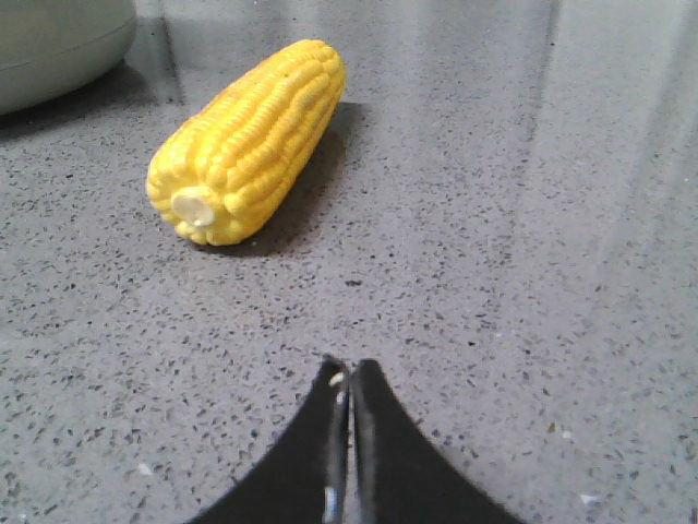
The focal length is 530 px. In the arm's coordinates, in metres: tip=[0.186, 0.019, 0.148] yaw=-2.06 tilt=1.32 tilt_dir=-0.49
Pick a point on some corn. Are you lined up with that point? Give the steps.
Corn: pixel (221, 175)
Going straight down, the gripper lands at: (358, 492)
Offset right in the image ≈ -0.046 m
Offset up in the image ≈ 0.098 m
Image right, in the arm's axes = (cos(yaw), sin(yaw)) = (cos(-2.06), sin(-2.06)) = (-0.470, -0.883)
Image up, in the arm's axes = (-sin(yaw), cos(yaw)) = (0.883, -0.470)
Move = offset right * image right + offset up * image up = -0.046 * (-0.470, -0.883) + 0.098 * (0.883, -0.470) = (0.108, -0.005) m
Target = tip + move = (0.186, 0.019) + (0.108, -0.005) = (0.294, 0.014) m
Distance to move = sqrt(0.108^2 + (-0.005)^2) = 0.108 m
Lined up (within 0.02 m)? 0.108 >= 0.02, so no
